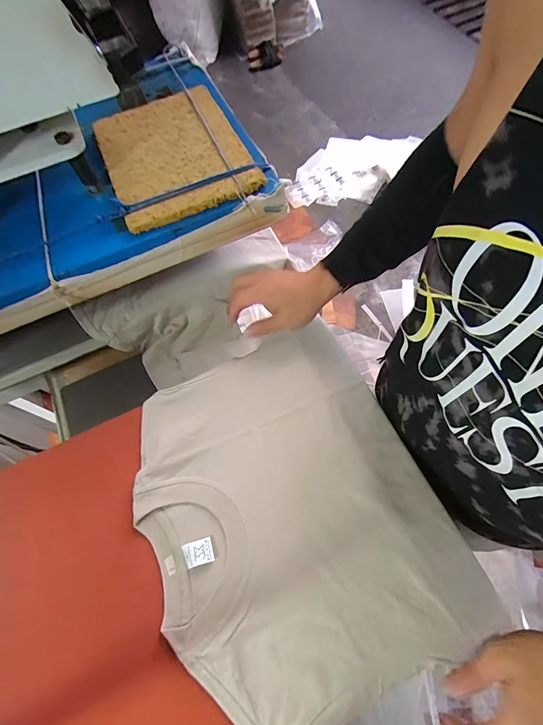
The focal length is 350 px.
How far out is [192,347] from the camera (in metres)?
0.622

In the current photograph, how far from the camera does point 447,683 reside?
0.996ft

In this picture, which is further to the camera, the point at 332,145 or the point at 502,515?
the point at 332,145

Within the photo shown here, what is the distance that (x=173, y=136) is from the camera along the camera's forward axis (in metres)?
0.538

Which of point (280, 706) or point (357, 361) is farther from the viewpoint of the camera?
point (357, 361)

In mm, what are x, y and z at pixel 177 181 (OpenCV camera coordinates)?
(-119, -236, 488)

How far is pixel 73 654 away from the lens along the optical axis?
374 millimetres

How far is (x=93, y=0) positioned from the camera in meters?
1.194

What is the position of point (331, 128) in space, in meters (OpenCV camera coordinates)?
(0.426, -1.573, 2.448)

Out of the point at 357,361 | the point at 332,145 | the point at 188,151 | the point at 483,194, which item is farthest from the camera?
the point at 332,145

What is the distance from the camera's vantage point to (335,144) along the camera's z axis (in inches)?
90.23

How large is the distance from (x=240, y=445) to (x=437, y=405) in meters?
0.236

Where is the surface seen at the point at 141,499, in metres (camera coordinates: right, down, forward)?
(-0.150, 0.162, 0.421)

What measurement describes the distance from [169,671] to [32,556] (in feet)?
0.678

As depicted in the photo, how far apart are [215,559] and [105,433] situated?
217 mm

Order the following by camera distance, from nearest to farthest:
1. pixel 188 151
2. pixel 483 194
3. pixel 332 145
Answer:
pixel 483 194
pixel 188 151
pixel 332 145

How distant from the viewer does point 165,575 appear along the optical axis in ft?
1.272

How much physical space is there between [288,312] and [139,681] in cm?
43.4

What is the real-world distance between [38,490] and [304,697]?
378mm

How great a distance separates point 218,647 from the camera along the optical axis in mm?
344

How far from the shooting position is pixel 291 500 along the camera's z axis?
0.406 metres

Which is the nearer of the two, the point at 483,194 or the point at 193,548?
the point at 483,194

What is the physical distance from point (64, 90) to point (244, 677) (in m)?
0.646
